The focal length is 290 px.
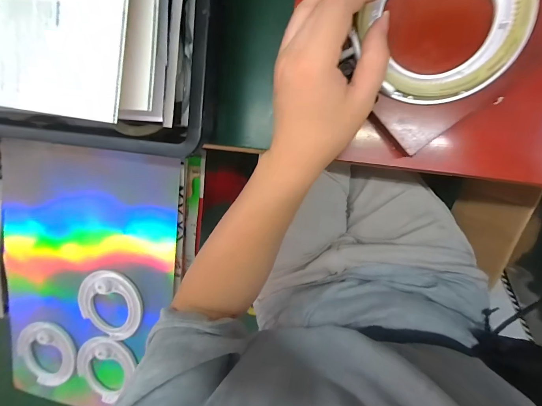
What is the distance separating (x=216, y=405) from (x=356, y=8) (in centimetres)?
34.3

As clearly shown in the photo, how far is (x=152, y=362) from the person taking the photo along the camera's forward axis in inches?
11.30

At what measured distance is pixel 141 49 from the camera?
23.8 cm

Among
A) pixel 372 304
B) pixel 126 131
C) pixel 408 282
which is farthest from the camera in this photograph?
pixel 408 282

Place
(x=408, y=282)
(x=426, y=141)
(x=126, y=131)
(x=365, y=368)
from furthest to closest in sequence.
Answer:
(x=408, y=282), (x=126, y=131), (x=365, y=368), (x=426, y=141)

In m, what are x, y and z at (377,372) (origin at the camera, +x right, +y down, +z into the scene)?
(0.101, 0.161, 0.279)

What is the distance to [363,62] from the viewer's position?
0.763ft

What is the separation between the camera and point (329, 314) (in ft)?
1.33

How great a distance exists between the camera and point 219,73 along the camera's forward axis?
355mm

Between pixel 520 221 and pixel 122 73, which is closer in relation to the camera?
pixel 122 73

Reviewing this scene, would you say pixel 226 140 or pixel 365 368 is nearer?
pixel 365 368

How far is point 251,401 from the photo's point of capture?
0.28m

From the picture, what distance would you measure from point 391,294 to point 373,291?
24 mm

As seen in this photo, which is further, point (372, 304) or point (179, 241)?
point (179, 241)

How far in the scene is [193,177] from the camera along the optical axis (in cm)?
60.6

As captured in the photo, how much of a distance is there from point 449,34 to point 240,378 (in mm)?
373

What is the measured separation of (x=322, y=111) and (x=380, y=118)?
0.217 ft

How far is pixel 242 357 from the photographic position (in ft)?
1.10

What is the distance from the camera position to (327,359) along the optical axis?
33.2cm

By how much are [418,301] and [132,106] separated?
1.313 feet

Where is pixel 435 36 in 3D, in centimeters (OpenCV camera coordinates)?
(13.9, -14.1, 24.9)

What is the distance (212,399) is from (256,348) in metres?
0.10

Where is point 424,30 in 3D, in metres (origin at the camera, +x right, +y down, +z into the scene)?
(0.131, -0.147, 0.251)
